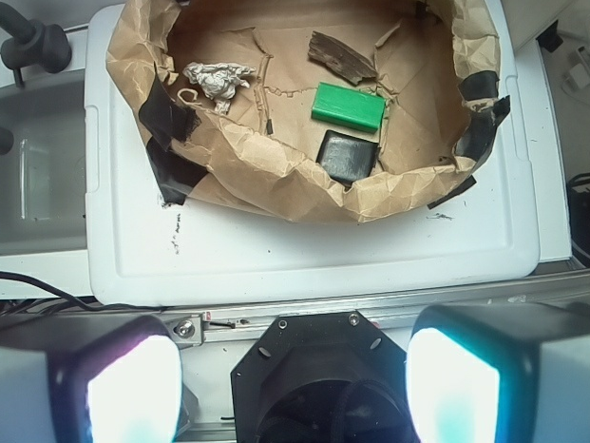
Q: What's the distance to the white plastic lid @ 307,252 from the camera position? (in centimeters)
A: That's 28.6 centimeters.
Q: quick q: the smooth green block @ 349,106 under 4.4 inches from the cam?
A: No.
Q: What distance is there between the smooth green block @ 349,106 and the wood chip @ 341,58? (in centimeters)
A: Looks like 4.7 centimeters.
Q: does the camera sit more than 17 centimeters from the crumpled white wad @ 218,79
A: Yes.
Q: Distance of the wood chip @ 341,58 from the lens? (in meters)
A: That's 0.279 meters.
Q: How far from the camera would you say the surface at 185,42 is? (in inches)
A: Maybe 11.4 inches.
